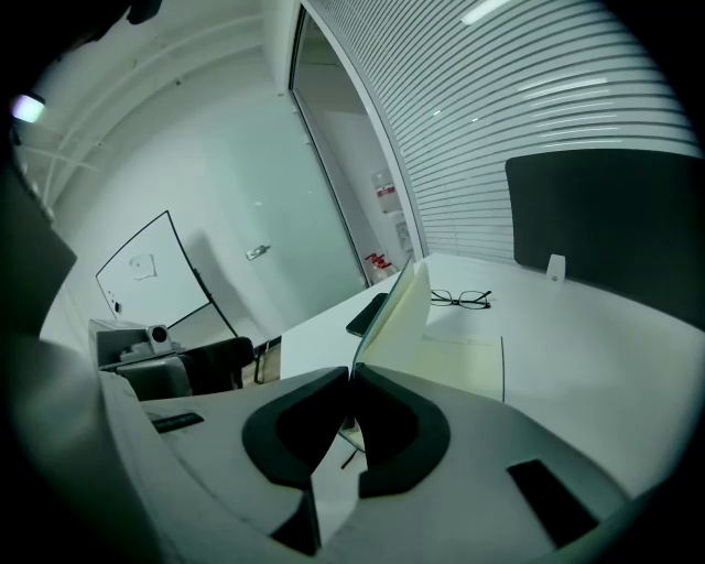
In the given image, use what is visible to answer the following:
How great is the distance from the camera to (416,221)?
0.613 meters

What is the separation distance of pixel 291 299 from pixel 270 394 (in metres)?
1.499

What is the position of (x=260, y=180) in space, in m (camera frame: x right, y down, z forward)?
(-0.754, -0.809, 1.136)

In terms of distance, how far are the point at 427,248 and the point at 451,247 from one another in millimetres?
123

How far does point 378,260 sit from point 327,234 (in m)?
0.529

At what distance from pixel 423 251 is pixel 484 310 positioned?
17.05 inches

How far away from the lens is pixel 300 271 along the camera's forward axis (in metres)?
1.429

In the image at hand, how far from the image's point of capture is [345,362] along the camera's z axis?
11.06 inches

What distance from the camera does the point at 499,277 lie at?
0.316 m

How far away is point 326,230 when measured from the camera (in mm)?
1422

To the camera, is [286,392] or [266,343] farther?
[266,343]

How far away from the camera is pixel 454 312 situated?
0.289 metres

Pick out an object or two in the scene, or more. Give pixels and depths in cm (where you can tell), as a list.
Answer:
- dark panel (607, 220)
- open page (467, 364): 19.0 cm
- cover (401, 310)

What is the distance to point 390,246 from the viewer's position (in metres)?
1.846

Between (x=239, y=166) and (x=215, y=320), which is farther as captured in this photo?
(x=215, y=320)

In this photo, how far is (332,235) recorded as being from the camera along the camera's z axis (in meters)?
1.446

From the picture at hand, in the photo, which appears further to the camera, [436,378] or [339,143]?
[339,143]

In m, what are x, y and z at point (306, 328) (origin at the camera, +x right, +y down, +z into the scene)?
(-0.127, 0.135, 0.436)
